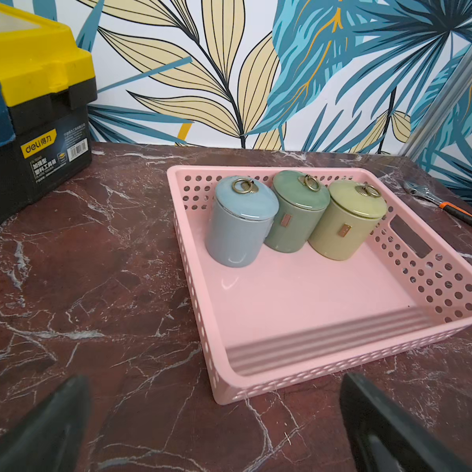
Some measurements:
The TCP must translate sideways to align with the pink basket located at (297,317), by 10cm to the right.
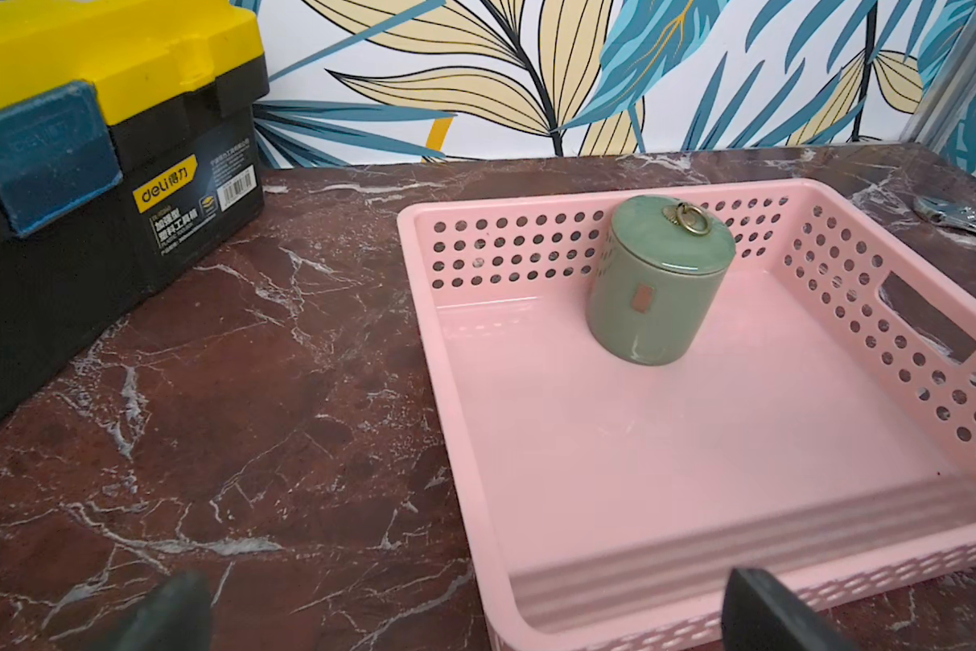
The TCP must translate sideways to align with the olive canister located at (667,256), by 12cm to the right.
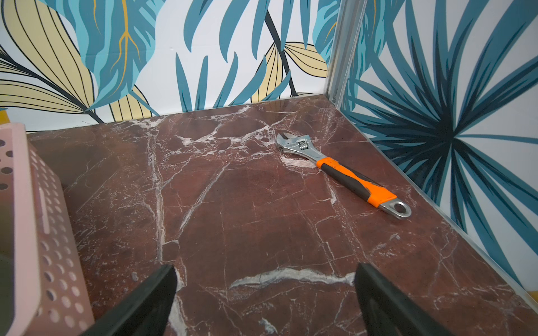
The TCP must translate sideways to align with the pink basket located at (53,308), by 14cm to the left.
